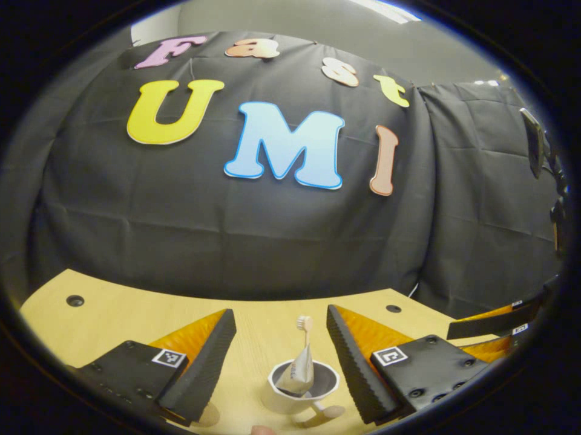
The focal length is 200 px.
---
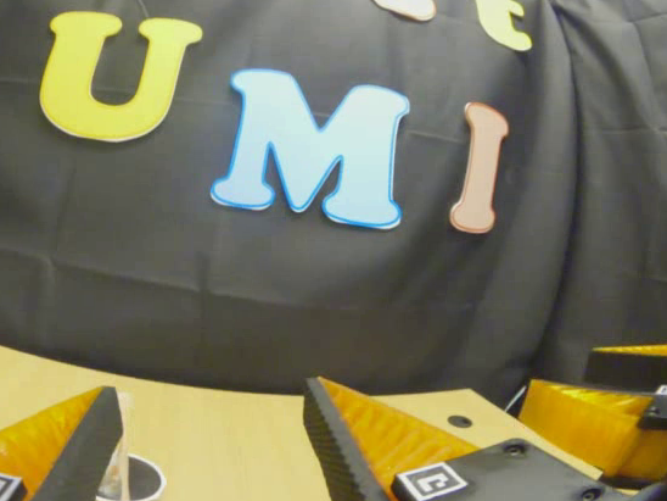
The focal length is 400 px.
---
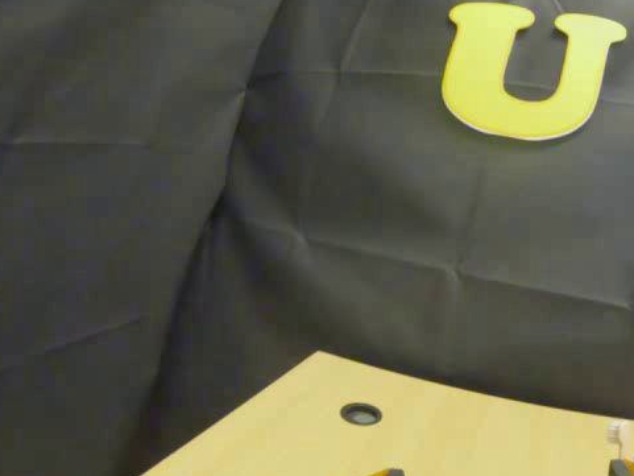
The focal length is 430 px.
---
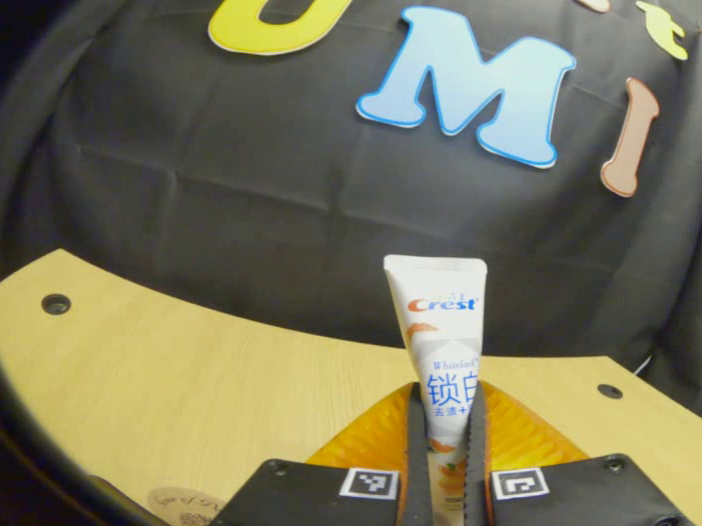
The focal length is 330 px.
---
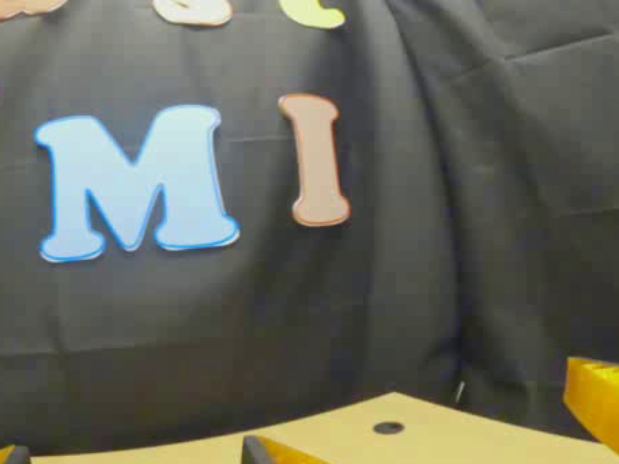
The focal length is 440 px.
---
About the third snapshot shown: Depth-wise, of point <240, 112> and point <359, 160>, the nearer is point <359, 160>.
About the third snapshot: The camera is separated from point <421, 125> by 82.0 cm.
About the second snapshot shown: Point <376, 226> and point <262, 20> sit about 60.3 cm from each other.
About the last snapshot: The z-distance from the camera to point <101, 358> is 75.9 cm.
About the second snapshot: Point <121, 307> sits 73.5 cm from the camera.
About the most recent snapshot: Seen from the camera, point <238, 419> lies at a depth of 88.2 cm.
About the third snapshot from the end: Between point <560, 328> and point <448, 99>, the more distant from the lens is point <448, 99>.
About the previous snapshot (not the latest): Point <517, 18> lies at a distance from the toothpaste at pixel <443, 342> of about 80.2 cm.
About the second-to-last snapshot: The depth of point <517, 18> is 44.8 cm.
